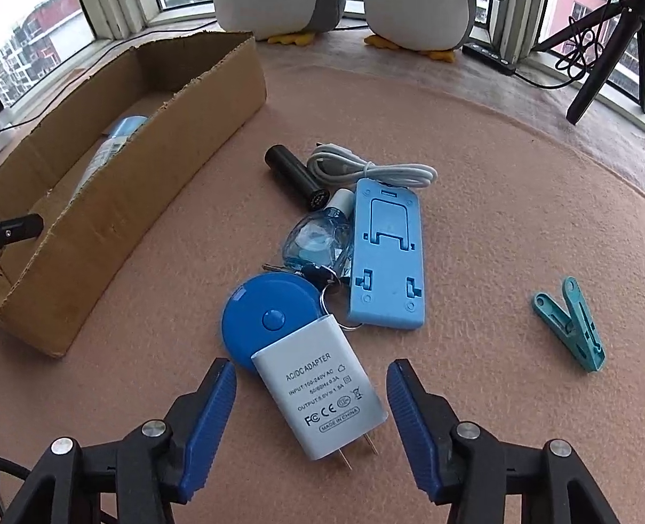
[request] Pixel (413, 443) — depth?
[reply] Close to 79 mm.
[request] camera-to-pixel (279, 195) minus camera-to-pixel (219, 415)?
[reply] By about 111 mm.
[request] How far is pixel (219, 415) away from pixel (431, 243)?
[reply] approx 139 mm
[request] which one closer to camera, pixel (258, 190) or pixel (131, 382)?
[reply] Pixel (131, 382), by the look of it.
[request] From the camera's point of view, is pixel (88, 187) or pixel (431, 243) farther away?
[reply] Probably pixel (431, 243).
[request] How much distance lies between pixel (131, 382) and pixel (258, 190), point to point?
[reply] I get 137 mm.
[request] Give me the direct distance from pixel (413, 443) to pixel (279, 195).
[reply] About 160 mm apart.
